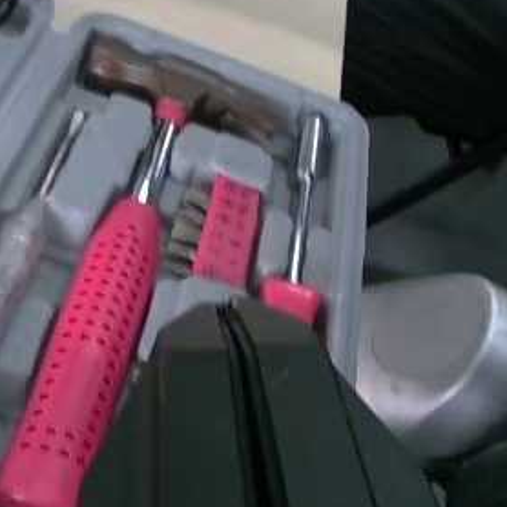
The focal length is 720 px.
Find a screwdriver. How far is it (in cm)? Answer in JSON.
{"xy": [68, 414], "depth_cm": 16.5}
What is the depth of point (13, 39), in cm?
24.9
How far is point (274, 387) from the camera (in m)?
0.069
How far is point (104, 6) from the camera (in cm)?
29.5
